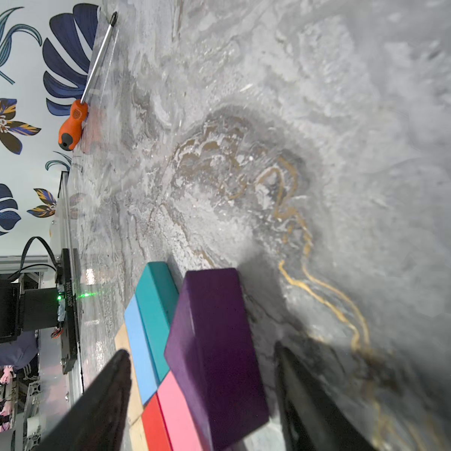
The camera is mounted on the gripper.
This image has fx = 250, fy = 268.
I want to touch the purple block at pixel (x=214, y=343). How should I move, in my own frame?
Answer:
0.3 cm to the right, 1.1 cm up, 0.0 cm back.
